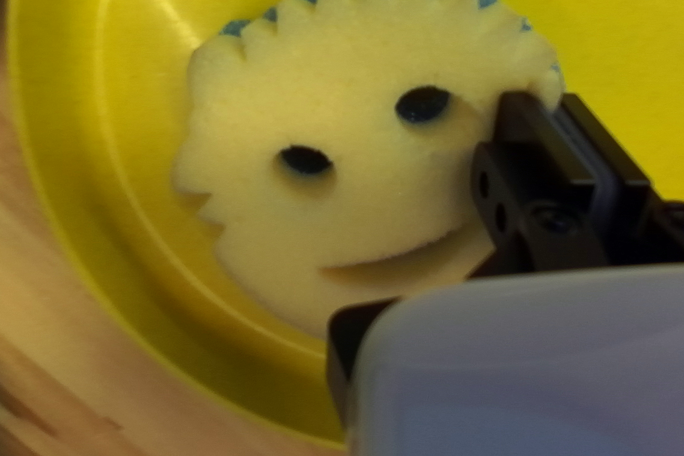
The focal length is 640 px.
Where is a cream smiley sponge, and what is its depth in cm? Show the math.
Position in the image: (347, 86)
Opposite edges: (206, 218), (554, 50)
Size in pixels = sqrt((554 - 206)^2 + (218 - 50)^2) = 386 px
Actual size ≈ 9.6 cm
Depth = focal length * actual size / size in pixels = 640 * 9.6 / 386 = 15.9 cm
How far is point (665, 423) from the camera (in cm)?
6.2
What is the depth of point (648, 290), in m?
0.077
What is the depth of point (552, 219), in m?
0.113
